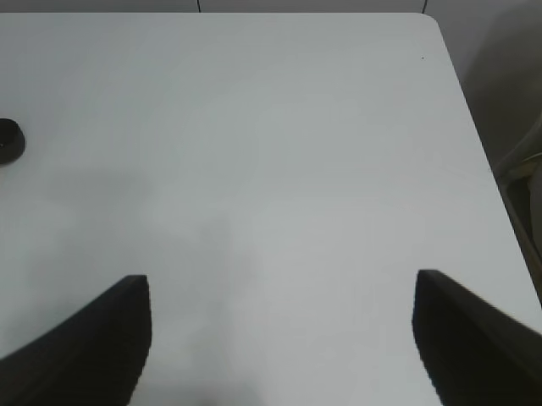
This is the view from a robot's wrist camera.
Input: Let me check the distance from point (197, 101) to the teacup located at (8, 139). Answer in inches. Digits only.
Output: 7.5
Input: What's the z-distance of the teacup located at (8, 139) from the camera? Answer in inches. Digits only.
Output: 16.2
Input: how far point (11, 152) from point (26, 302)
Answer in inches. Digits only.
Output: 6.1
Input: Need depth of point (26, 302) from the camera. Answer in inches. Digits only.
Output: 13.5
